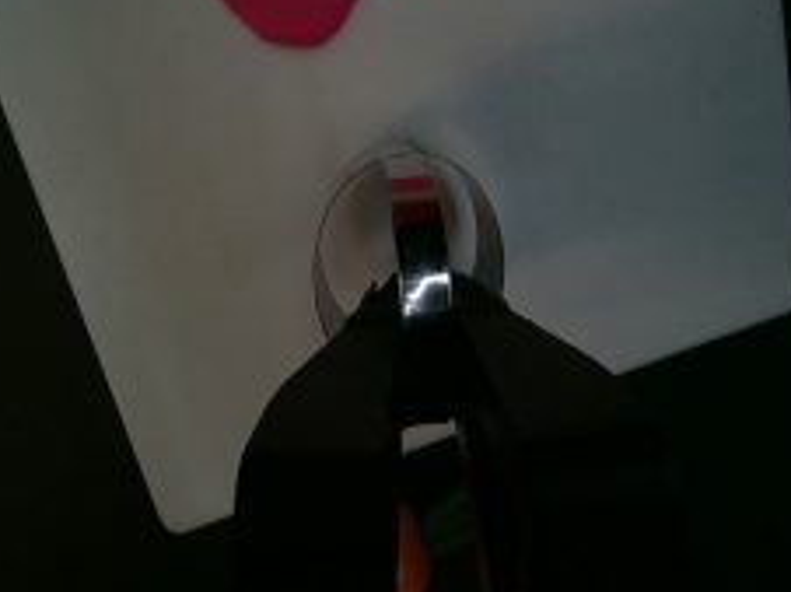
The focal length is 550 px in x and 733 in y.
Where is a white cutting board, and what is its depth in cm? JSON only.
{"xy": [582, 19], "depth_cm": 19.8}
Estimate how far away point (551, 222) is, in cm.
21.3
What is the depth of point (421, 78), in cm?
20.1
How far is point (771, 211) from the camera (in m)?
0.214
